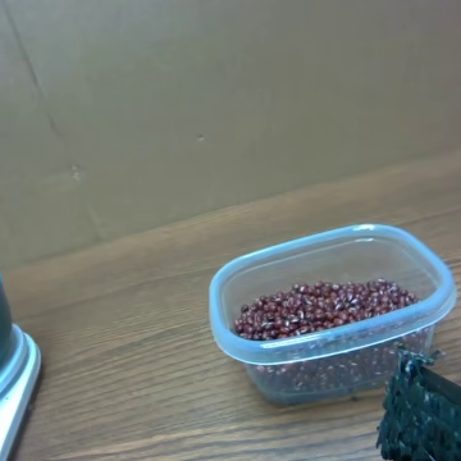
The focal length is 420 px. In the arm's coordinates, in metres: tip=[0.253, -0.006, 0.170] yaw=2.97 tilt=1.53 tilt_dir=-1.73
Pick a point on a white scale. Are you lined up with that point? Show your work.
White scale: pixel (12, 383)
Spot straight below the gripper: below the picture
Error right in the picture ≈ -0.206 m
Error up in the picture ≈ 0.190 m
Picture right, in the arm's axes = (cos(yaw), sin(yaw)) = (cos(2.97), sin(2.97)) = (-0.985, 0.171)
Picture up, in the arm's axes = (-sin(yaw), cos(yaw)) = (-0.171, -0.985)
Move = error right × picture right + error up × picture up = -0.206 × (-0.985, 0.171) + 0.190 × (-0.171, -0.985) = (0.170, -0.222) m
Target = tip + move = (0.253, -0.006) + (0.170, -0.222) = (0.423, -0.228) m
Distance to move = √(0.170² + (-0.222)²) = 0.280 m
Lined up (within 0.02 m)? 0.280 ≥ 0.02, so no
